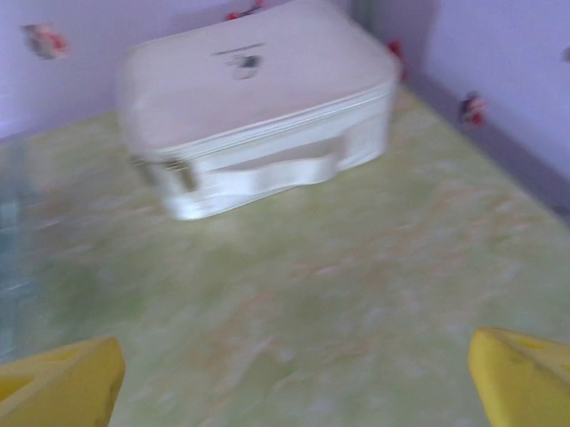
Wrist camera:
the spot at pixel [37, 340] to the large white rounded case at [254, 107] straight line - 11 inches.
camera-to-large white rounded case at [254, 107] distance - 12 inches.
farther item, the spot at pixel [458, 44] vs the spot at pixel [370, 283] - The spot at pixel [458, 44].
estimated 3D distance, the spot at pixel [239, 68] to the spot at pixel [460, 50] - 11 inches.
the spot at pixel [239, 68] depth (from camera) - 14 inches.
